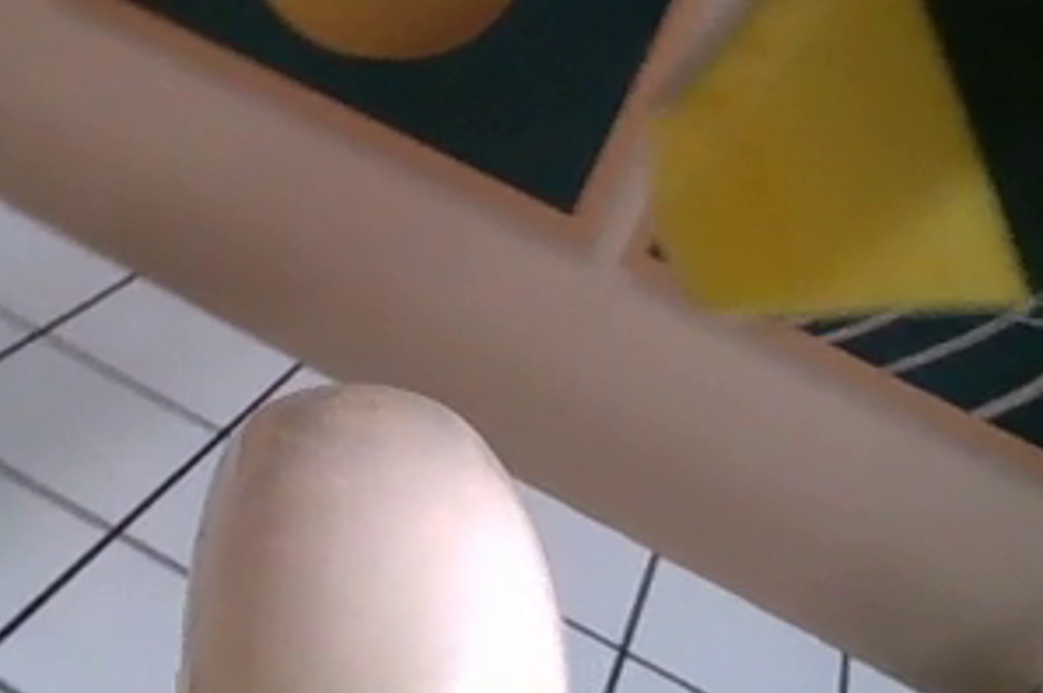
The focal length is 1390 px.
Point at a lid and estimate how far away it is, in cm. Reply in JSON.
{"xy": [379, 663], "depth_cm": 6.9}
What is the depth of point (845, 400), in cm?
68.7
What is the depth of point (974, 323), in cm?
65.2
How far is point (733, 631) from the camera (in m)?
0.640
